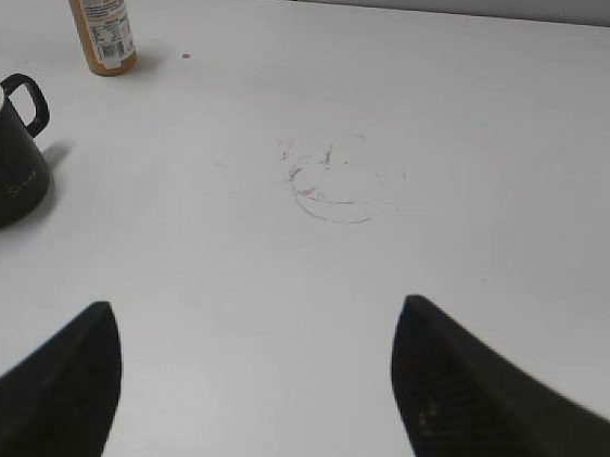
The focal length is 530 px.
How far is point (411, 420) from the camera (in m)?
0.111
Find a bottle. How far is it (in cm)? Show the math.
Pixel: (100, 11)
Opposite edges: (80, 35), (128, 25)
Span in the image = √((128 − 80)² + (35 − 25)²) = 49 px
Real span ≈ 4.7 cm
Distance = focal length × real span / span in the image = 530 × 4.7 / 49 = 50.8 cm
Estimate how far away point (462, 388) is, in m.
0.088
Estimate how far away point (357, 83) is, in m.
0.530
